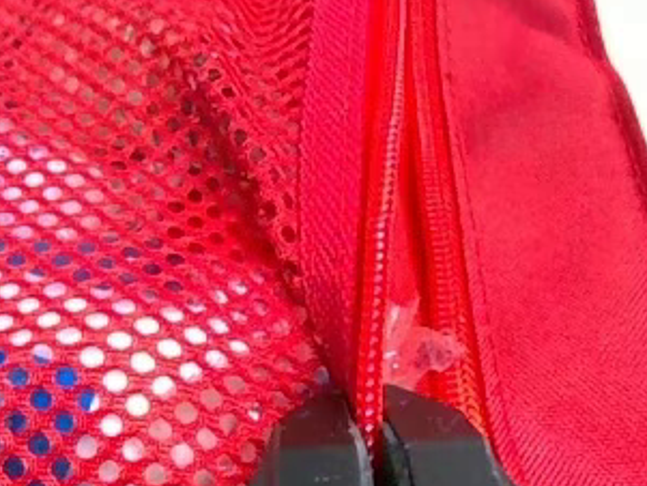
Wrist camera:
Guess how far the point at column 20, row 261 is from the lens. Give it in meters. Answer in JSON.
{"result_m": 0.117}
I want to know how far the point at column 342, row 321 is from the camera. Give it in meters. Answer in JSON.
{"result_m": 0.097}
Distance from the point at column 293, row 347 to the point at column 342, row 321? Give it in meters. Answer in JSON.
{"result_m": 0.008}
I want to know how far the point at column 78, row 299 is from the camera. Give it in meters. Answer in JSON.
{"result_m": 0.110}
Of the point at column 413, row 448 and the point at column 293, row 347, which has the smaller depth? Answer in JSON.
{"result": "point at column 413, row 448"}
